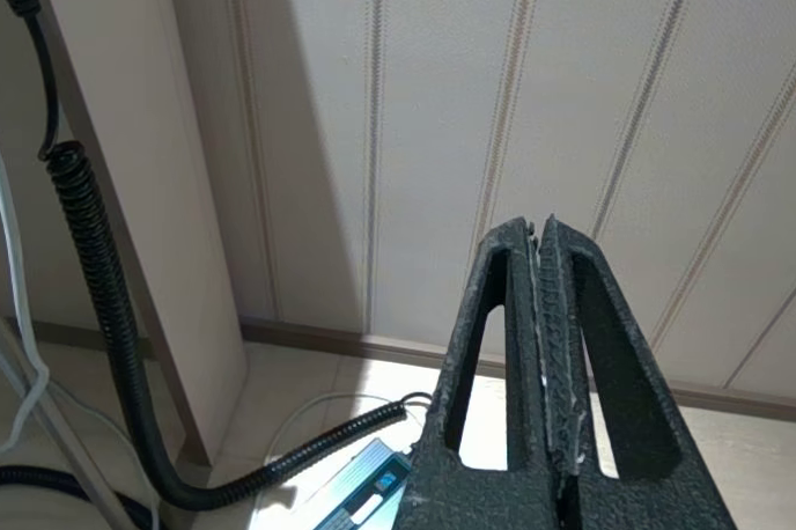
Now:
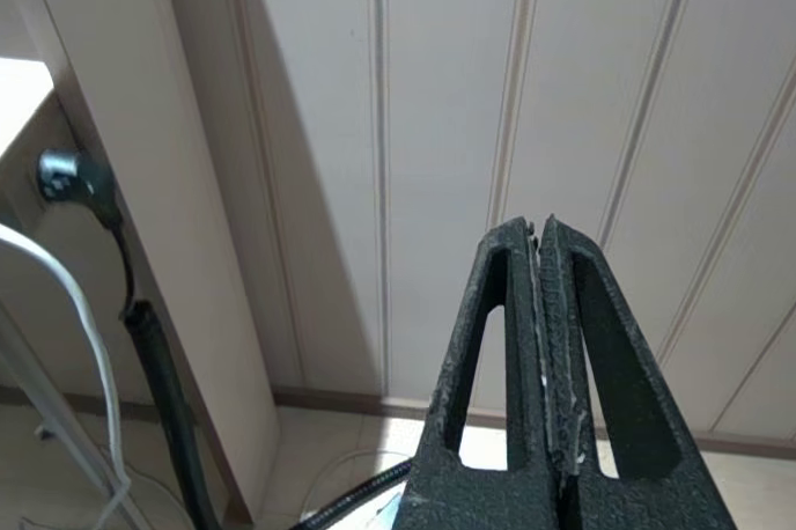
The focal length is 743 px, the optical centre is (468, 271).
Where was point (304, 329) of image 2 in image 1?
[278, 248]
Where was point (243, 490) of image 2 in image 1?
[202, 429]
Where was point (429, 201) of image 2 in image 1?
[431, 83]
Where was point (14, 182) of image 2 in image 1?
out of view
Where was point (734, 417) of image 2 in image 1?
[747, 377]
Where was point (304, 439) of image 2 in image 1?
[273, 377]
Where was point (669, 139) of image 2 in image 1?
[723, 2]
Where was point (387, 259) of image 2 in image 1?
[376, 160]
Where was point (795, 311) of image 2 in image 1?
out of view
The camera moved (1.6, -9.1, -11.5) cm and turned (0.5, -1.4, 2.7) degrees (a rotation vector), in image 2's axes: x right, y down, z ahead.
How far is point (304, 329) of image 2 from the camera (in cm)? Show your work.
In image 1: (278, 248)
Lens distortion: small
With the camera's turn undone = (278, 248) rotated by (-0.5, 1.4, -2.7) degrees = (297, 263)
Shift in y = 263 - 329 = -66 px
Pixels from centre = 263 - 271 = -8 px
Depth = (focal length × move down - pixels from centre × move ahead) / shift = (743 × (-9.1) - (-8) × (-11.5)) / (-66) = (-6761.3 - 92) / (-66) = -6853.3 / (-66) = 103.8 cm
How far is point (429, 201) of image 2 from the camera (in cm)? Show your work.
In image 1: (431, 83)
Lens distortion: small
With the camera's turn undone = (431, 83) rotated by (-0.5, 1.4, -2.7) degrees = (441, 92)
Shift in y = 92 - 201 = -109 px
Pixels from centre = 92 - 271 = -179 px
Depth = (focal length × move down - pixels from centre × move ahead) / shift = (743 × (-9.1) - (-179) × (-11.5)) / (-109) = (-6761.3 - 2058.5) / (-109) = -8819.8 / (-109) = 80.9 cm
